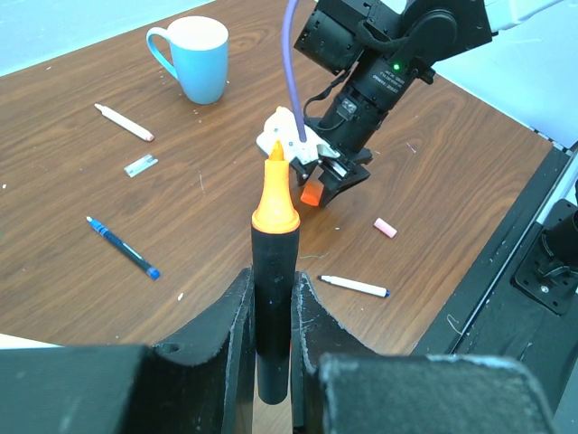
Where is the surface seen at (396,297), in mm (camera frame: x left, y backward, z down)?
(-124, -428, 94)

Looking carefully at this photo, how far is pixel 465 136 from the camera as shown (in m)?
0.61

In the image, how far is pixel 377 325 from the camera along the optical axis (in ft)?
1.33

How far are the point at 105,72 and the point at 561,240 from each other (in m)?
0.72

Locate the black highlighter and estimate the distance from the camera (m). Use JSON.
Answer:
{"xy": [272, 316], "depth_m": 0.122}

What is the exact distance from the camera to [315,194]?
469 millimetres

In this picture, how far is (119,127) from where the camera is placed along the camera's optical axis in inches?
20.25

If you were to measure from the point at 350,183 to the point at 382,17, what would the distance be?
16.9cm

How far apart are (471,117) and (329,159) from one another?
1.373 feet

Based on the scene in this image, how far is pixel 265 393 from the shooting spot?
138mm

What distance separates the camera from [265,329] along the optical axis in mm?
124

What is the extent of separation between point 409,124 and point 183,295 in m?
0.46

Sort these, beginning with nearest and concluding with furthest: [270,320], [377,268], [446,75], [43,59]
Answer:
[270,320] → [377,268] → [43,59] → [446,75]

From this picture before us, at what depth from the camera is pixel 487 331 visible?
41.7 centimetres

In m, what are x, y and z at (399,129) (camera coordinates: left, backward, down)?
(-0.177, -0.593, -0.152)

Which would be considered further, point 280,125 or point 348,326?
point 348,326

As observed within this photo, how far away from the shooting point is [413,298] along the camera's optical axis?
0.43 m

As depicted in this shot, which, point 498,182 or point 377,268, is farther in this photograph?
point 498,182
